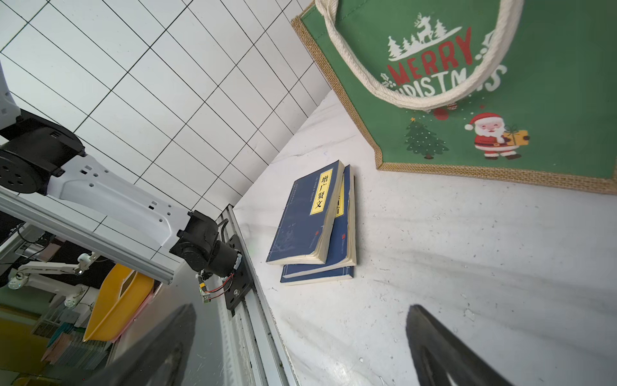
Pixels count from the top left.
Input: If you measured from the camera, would pixel (227, 135) or pixel (228, 285) be closer? Reply in plain English.
Output: Of pixel (227, 135) and pixel (228, 285), the camera is closer to pixel (228, 285).
Input: the camera and pixel (495, 197) less than 10 centimetres apart? Answer yes or no.
Output: No
Input: camera to pixel (423, 117) distance pls
Reply in plain English.
Output: The distance between the lens and pixel (423, 117) is 26.4 centimetres.
Input: Tell me the distance between pixel (228, 285) and pixel (504, 57). Reply in plain English.
Output: The segment joining pixel (228, 285) and pixel (504, 57) has a length of 51.6 centimetres.
Input: distance camera pixel (67, 125)
Reply in plain English.
Output: Pixel (67, 125) is at a depth of 53.2 centimetres.
Input: Find the distance between pixel (371, 361) and the camera. Reply in plain English.
Output: Pixel (371, 361) is at a depth of 22.5 centimetres.
Input: How far does the camera sit from pixel (504, 57)? Reply in plain English.
Output: Relative to the camera, pixel (504, 57) sits at a depth of 16.9 centimetres.
Input: how far is it pixel (371, 361) to pixel (495, 197)
Reply in plain English.
Output: The vector from pixel (371, 361) to pixel (495, 197) has a length of 21.3 centimetres.
